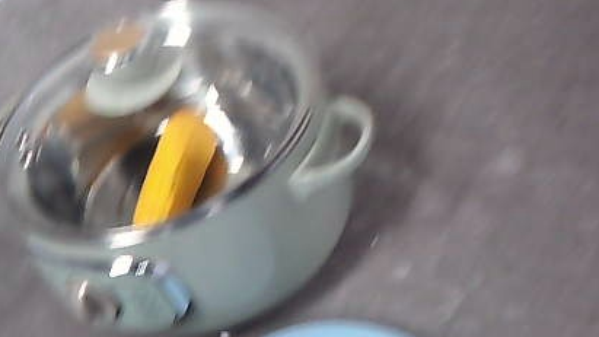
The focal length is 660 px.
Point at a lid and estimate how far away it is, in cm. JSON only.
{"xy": [223, 64], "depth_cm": 52.0}
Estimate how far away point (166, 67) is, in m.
0.43
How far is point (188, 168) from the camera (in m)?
0.50
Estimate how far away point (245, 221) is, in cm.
39.4
